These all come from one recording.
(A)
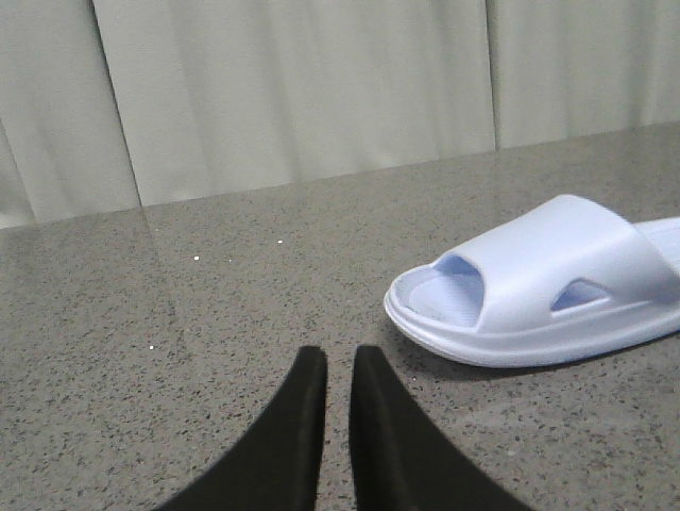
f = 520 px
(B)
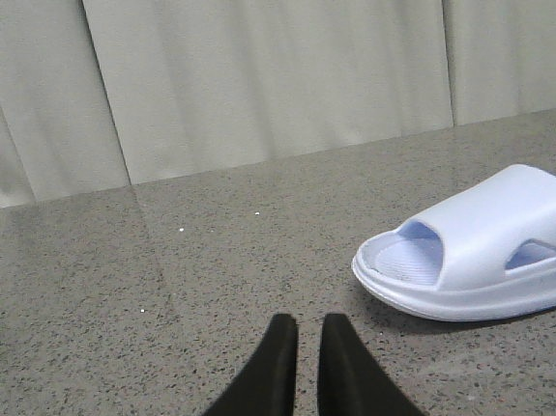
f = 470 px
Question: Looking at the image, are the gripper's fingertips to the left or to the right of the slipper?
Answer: left

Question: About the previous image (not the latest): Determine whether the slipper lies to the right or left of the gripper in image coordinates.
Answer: right

